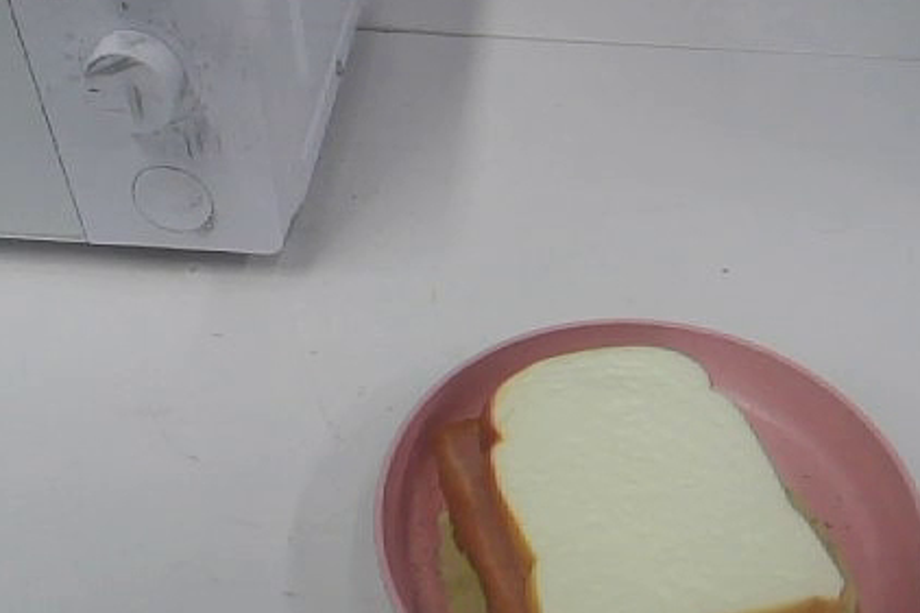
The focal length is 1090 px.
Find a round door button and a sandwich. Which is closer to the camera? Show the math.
Round door button: at (173, 197), depth ≈ 49.5 cm
Sandwich: at (661, 601), depth ≈ 35.9 cm
Comparison: 35.9 < 49.5
Closer: sandwich
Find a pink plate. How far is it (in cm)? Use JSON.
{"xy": [831, 457], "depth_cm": 44.9}
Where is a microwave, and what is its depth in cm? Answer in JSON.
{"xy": [144, 107], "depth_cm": 44.3}
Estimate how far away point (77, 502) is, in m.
0.439
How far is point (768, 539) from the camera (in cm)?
37.8
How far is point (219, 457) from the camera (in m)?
0.458
